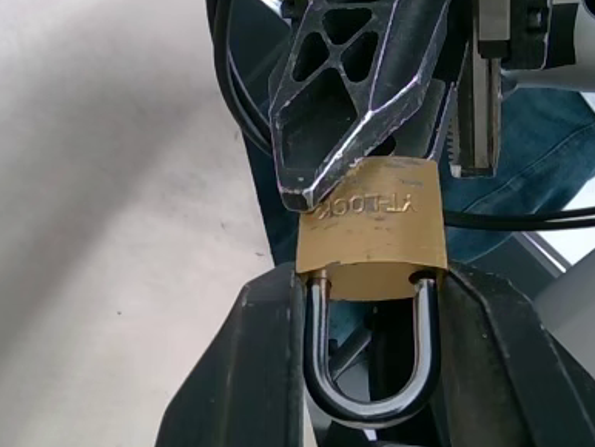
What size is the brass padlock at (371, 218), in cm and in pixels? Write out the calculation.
Actual size ~ 2.5 cm
Endpoints: (371, 157), (371, 301)
Size in pixels = 301 - 157 = 144 px
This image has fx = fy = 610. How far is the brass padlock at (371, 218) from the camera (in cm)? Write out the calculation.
Depth = focal length * actual size / size in pixels = 610 * 2.5 / 144 = 10.6 cm
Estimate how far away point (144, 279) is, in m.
0.250
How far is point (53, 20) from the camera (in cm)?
29.8
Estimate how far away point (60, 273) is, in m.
0.223
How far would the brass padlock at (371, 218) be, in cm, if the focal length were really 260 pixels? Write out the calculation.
Depth = focal length * actual size / size in pixels = 260 * 2.5 / 144 = 4.5 cm
